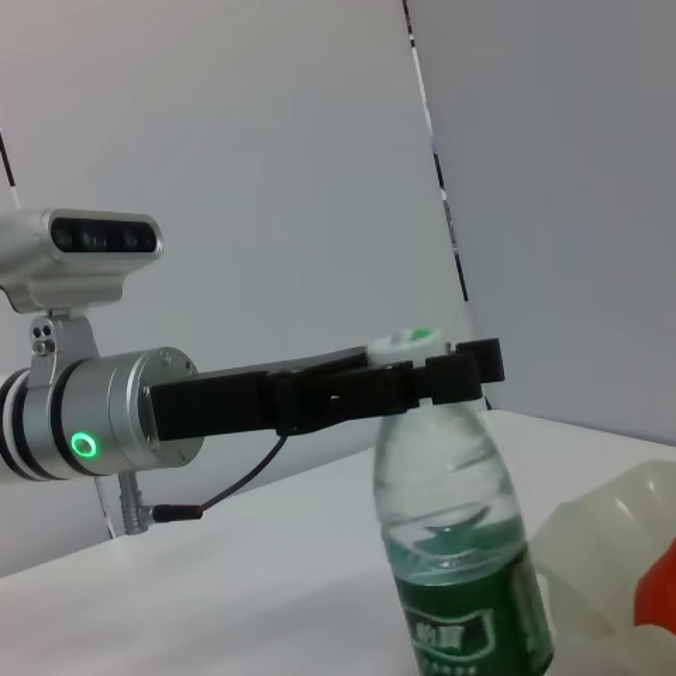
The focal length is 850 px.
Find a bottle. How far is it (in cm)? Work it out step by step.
Pixel: (445, 500)
Endpoints: (390, 563), (524, 529)
Span in the image = sqrt((524 - 390)^2 + (563 - 529)^2) = 138 px
Actual span: about 5.8 cm
Distance from the camera = focal length * actual span / span in the image = 850 * 5.8 / 138 = 35.7 cm
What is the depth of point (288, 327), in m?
0.842
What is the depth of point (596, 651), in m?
0.338
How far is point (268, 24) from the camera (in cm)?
81.6
